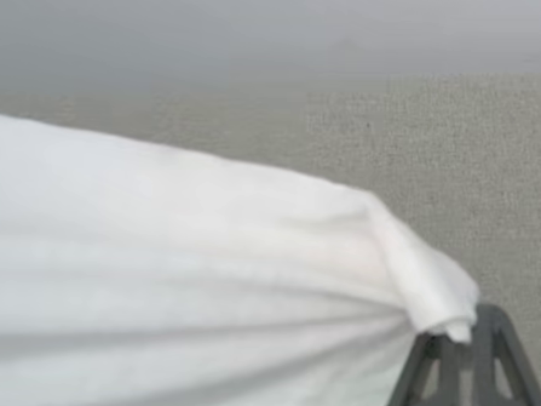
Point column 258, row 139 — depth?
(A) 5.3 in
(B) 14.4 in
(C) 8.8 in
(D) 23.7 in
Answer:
B
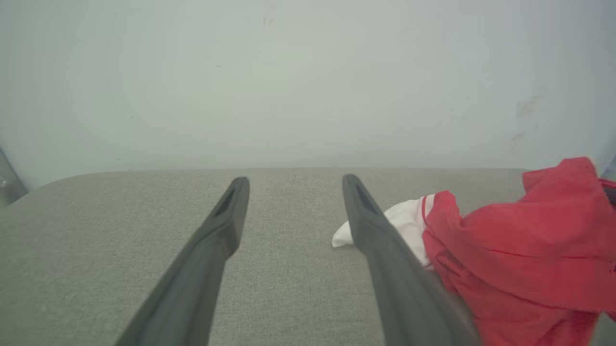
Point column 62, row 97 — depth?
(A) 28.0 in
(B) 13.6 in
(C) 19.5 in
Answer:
C
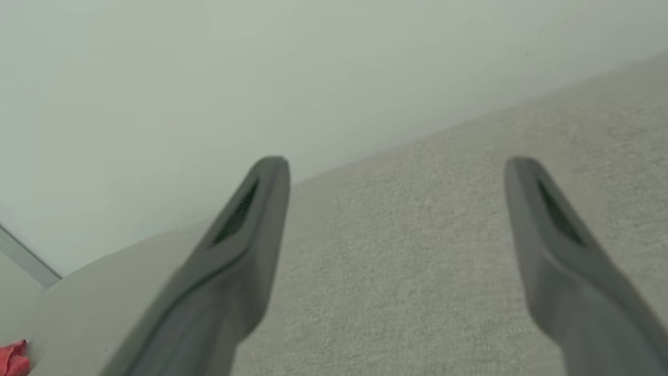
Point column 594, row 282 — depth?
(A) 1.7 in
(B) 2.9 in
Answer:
B
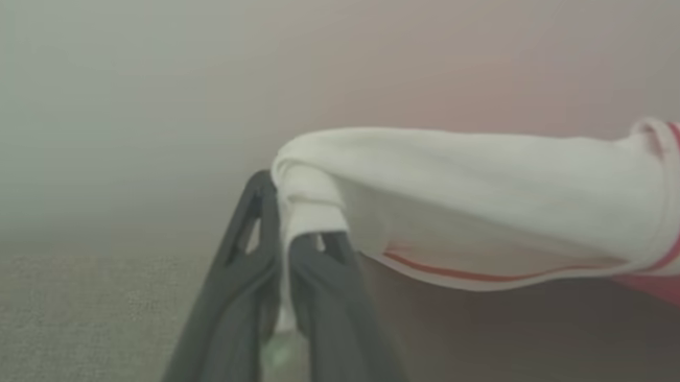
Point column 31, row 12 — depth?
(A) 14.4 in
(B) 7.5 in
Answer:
A
